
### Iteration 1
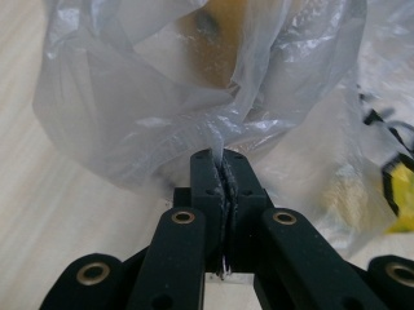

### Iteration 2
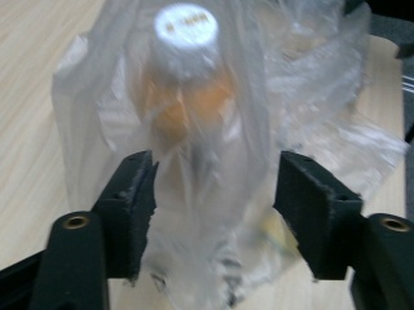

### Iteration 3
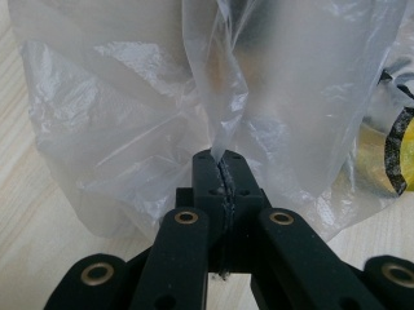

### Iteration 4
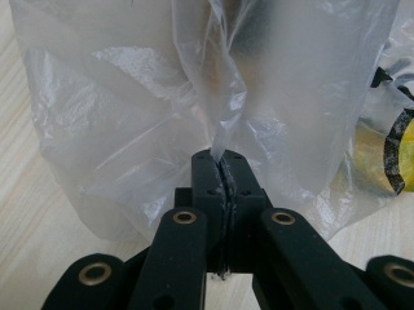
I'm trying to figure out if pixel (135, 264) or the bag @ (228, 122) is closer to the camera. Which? That's pixel (135, 264).
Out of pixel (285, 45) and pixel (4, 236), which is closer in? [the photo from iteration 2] Pixel (4, 236) is closer.
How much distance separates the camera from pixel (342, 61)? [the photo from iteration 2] Approximately 33.2cm.
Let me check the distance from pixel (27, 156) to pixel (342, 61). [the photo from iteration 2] I get 35.6cm.
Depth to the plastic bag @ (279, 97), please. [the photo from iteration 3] Maybe 14.2cm.
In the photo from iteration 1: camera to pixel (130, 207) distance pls 17.9cm, roughly.
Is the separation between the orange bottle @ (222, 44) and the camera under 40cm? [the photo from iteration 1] Yes
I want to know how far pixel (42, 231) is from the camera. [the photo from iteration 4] About 14.9cm from the camera.
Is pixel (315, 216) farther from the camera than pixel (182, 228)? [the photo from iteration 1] Yes
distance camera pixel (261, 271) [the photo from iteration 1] Around 7.6cm.
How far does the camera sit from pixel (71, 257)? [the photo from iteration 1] Approximately 16.6cm.
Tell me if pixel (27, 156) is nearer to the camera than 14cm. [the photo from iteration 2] No
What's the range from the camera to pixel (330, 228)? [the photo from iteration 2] Its depth is about 7.4cm.
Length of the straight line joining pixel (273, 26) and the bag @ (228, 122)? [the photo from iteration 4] Best guess: 4.9cm.
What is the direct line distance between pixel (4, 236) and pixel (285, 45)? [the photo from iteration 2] approx 35.1cm
